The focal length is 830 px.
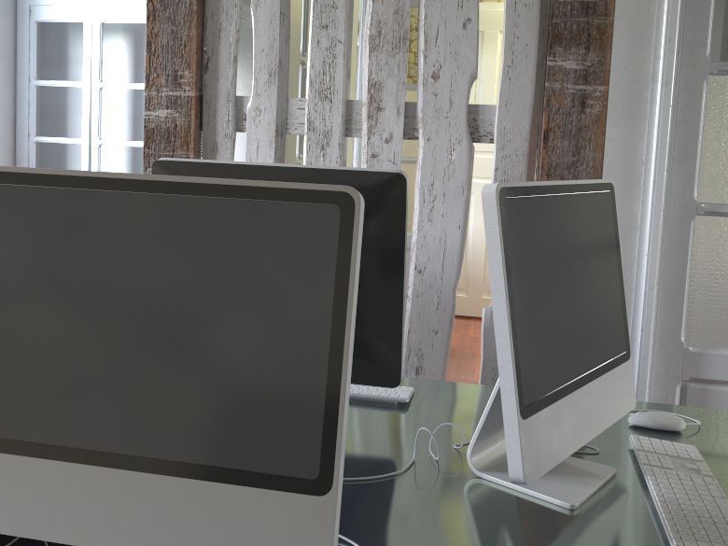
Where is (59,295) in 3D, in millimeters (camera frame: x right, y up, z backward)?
(-348, -26, -938)

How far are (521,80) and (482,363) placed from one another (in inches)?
35.0

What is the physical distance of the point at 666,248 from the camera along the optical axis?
2495mm

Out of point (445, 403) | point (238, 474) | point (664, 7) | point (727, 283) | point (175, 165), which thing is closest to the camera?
point (238, 474)

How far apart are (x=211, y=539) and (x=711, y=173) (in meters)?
2.04

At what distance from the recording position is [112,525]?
0.92 metres

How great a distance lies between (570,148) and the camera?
8.06 feet

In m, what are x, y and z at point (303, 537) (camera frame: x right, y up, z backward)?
(-0.06, -0.28, -0.88)

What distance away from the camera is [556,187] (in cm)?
130

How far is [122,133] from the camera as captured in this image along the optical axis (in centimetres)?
649

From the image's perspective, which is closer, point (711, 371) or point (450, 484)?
point (450, 484)

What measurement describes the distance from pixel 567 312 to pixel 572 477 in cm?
28

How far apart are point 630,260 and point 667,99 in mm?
480

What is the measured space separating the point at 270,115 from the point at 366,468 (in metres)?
1.55

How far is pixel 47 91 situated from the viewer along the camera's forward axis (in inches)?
258

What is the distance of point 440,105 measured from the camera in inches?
100

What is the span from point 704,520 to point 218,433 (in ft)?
2.44

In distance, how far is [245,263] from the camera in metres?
0.90

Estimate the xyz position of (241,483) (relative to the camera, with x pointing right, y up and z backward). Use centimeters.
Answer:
(-13, -22, -90)

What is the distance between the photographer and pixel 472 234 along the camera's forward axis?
19.9 ft

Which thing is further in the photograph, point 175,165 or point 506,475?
point 175,165

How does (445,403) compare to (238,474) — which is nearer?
(238,474)

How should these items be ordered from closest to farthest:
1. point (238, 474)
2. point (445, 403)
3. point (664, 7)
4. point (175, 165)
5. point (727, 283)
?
1. point (238, 474)
2. point (175, 165)
3. point (445, 403)
4. point (664, 7)
5. point (727, 283)
